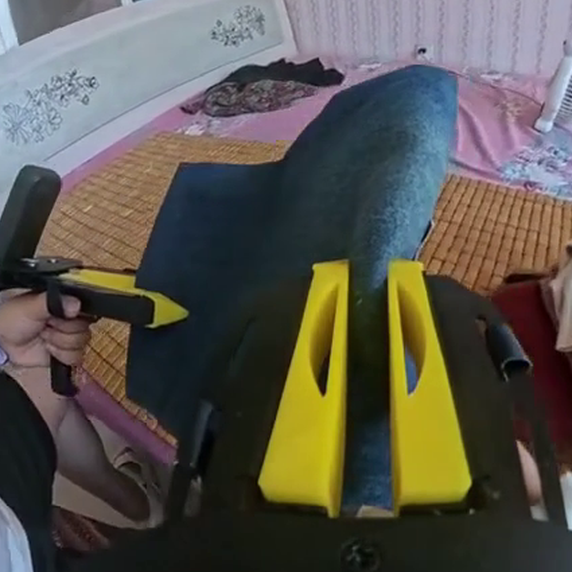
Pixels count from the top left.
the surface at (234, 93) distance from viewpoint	1.626 m
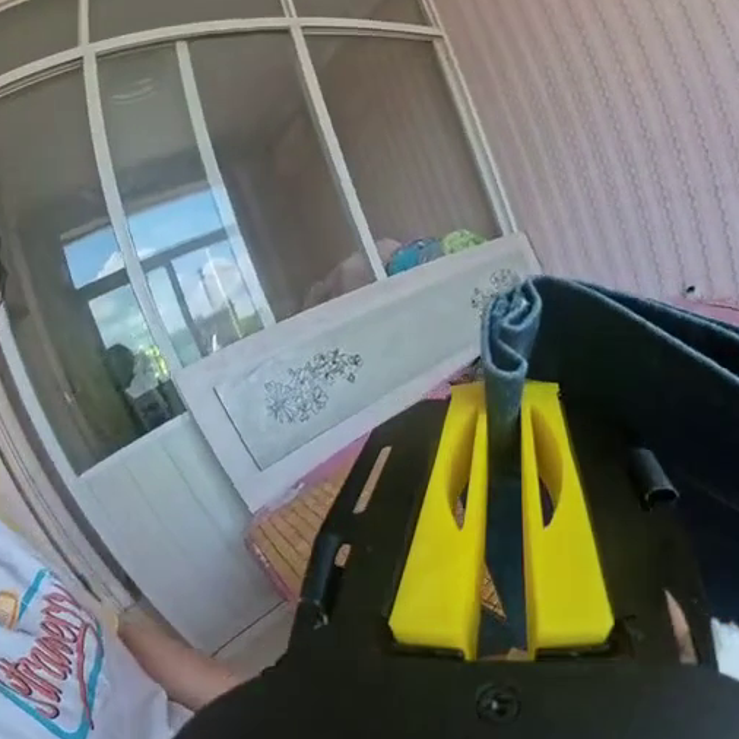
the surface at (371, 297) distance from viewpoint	1.850 m
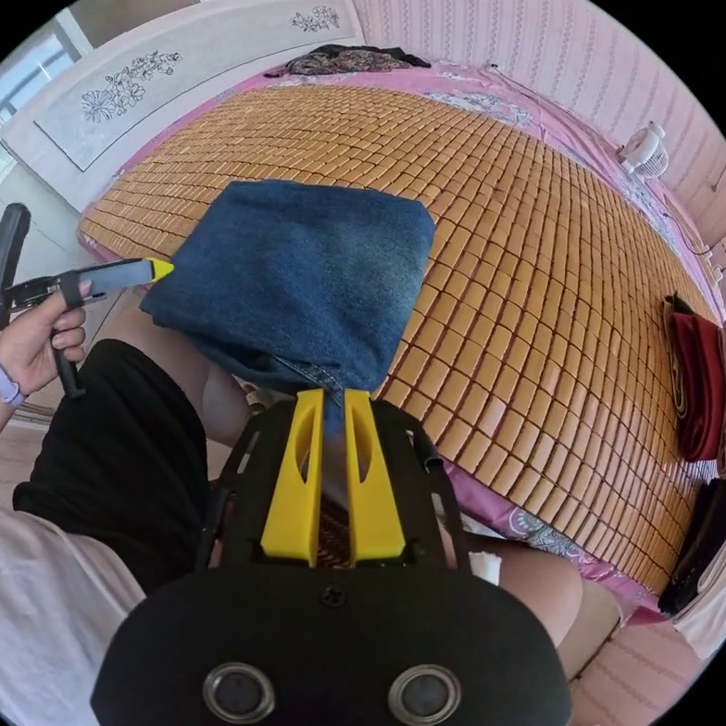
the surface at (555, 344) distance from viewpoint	0.291 m
